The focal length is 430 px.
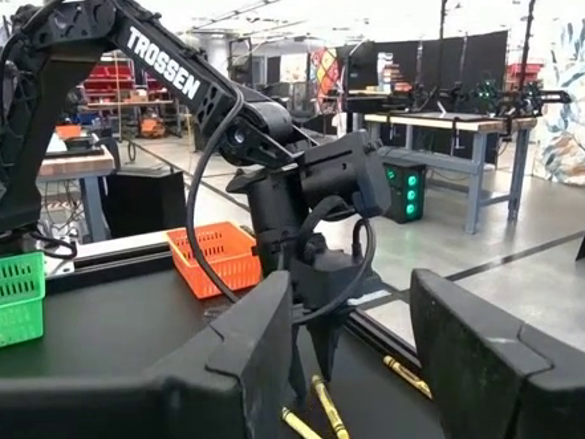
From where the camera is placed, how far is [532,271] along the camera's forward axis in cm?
246.9

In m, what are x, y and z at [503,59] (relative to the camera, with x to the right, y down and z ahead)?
(1.634, -1.242, 3.231)

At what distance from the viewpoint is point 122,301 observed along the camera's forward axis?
58.9 cm

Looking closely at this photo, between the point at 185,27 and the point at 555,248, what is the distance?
4.463m

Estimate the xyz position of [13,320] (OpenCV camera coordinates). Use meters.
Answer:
(-0.311, 0.113, 0.486)

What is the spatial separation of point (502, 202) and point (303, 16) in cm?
314.5

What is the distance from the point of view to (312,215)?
36.8 centimetres

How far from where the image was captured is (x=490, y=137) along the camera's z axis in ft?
10.838

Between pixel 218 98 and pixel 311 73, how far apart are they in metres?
4.847

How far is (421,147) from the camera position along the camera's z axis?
3604 millimetres

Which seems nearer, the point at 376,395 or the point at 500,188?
the point at 376,395

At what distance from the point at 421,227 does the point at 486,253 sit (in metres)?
0.608

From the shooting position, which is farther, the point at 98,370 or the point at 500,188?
the point at 500,188

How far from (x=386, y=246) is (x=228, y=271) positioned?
8.051ft

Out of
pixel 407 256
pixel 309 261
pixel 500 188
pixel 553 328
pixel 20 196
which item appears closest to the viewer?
pixel 309 261

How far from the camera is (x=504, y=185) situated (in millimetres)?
3642

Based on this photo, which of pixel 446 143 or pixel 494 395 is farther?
pixel 446 143

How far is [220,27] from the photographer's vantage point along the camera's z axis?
5.056 m

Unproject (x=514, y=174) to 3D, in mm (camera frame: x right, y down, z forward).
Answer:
(1775, -361, 3347)

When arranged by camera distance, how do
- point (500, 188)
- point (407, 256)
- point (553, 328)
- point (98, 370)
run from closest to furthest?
point (98, 370) < point (553, 328) < point (407, 256) < point (500, 188)

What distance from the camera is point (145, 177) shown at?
8.535ft

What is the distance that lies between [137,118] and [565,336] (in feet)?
15.745

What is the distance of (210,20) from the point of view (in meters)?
5.011
